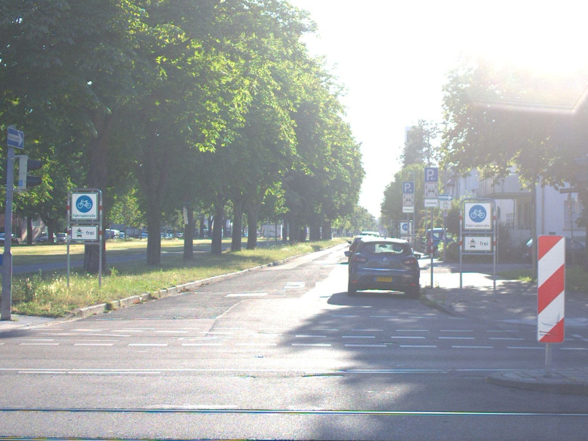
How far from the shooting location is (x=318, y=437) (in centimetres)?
904

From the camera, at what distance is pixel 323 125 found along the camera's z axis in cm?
6926

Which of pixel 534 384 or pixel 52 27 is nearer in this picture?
pixel 534 384

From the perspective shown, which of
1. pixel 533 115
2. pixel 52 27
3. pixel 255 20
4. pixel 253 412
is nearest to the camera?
pixel 253 412

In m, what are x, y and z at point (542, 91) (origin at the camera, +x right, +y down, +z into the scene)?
(6.45, -3.32, 32.72)

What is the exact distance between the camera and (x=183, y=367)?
45.5 ft

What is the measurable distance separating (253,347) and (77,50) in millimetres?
11491

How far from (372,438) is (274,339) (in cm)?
871

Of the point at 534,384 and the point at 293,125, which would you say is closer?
the point at 534,384

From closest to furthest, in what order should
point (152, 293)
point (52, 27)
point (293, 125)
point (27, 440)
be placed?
point (27, 440) → point (52, 27) → point (152, 293) → point (293, 125)

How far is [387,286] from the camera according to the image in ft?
98.3

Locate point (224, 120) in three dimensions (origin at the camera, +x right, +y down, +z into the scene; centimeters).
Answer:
(-238, -337, 4286)

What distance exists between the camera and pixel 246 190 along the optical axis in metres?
65.5

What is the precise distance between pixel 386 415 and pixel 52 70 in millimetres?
16141

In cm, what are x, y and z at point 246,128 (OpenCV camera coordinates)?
(-197, -379, 5214)

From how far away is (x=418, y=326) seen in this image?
20709mm

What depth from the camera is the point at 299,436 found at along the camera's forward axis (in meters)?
8.95

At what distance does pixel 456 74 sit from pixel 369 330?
23.9 m

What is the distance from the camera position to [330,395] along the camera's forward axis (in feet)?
37.3

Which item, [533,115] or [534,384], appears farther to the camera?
[533,115]

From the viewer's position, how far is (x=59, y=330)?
1924cm

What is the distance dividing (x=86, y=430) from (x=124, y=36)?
18.0 meters

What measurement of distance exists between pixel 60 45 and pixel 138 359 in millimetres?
11775
